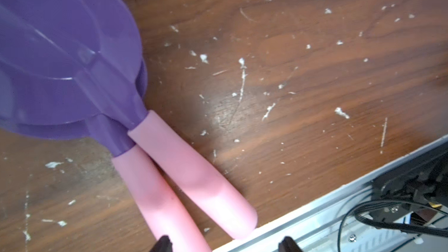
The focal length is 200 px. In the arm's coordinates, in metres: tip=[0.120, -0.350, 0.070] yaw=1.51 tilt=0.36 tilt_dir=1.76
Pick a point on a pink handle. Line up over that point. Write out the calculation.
Pink handle: pixel (161, 205)
Where the gripper would land: (207, 194)
Error right in the image: about -0.027 m
Error up in the image: about -0.003 m
Image right, in the arm's axes = (cos(yaw), sin(yaw)) = (cos(1.51), sin(1.51)) = (0.061, 0.998)
Image up, in the arm's axes = (-sin(yaw), cos(yaw)) = (-0.998, 0.061)
Move = error right * image right + error up * image up = -0.027 * (0.061, 0.998) + (-0.003) * (-0.998, 0.061) = (0.001, -0.027) m
Goal = tip + move = (0.120, -0.350) + (0.001, -0.027) = (0.121, -0.377) m
Distance to move = sqrt(0.001^2 + (-0.027)^2) = 0.027 m
Lined up already (within 0.02 m)? 0.027 >= 0.02, so no
